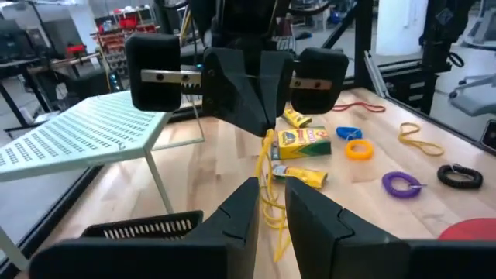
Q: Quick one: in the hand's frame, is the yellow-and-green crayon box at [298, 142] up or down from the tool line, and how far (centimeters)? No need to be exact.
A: down by 11 cm
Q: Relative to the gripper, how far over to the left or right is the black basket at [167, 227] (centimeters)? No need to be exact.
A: left by 12 cm
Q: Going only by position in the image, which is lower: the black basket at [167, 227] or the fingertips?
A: the black basket at [167, 227]
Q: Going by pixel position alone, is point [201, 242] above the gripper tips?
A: no
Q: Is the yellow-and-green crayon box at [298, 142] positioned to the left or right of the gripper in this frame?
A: right
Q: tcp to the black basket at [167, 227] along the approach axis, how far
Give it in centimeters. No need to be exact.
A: 16 cm
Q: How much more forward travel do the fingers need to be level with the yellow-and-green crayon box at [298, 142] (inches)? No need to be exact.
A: 14 in
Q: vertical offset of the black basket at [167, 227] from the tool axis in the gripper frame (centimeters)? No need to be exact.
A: down by 15 cm
